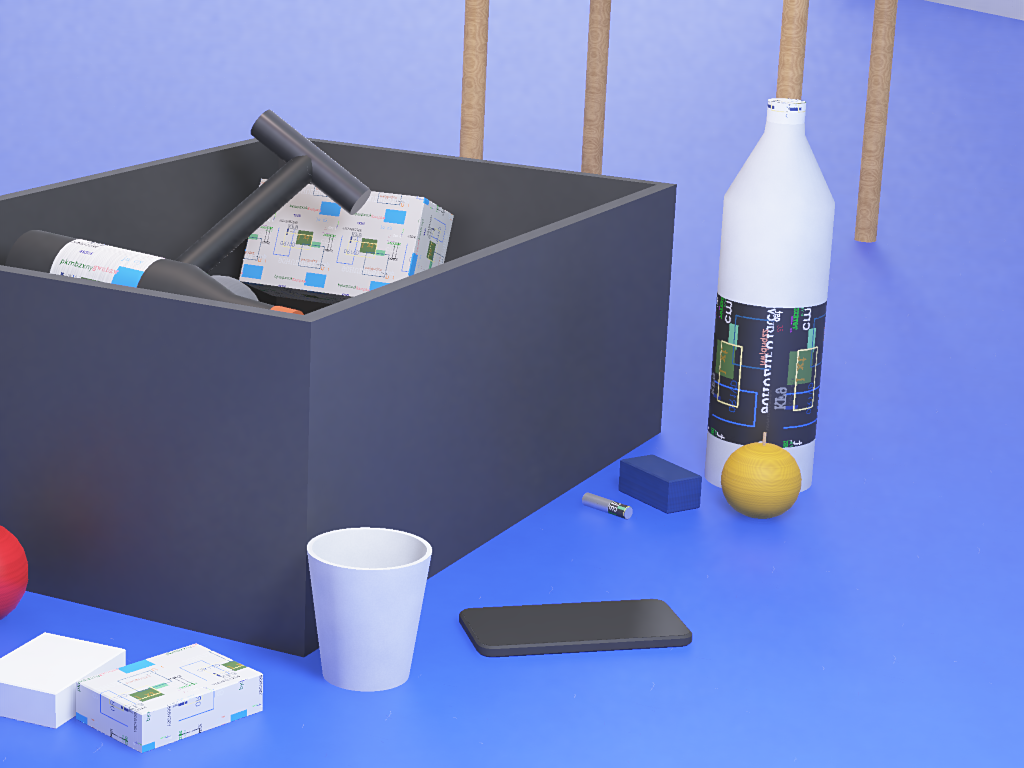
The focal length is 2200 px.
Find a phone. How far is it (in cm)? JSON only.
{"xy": [574, 627], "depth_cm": 144.7}
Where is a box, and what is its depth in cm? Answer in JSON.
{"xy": [344, 245], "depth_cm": 189.9}
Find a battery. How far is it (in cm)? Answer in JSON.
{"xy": [607, 505], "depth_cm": 169.6}
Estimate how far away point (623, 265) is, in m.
1.78
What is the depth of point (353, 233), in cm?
189.8
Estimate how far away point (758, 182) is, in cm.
171.2
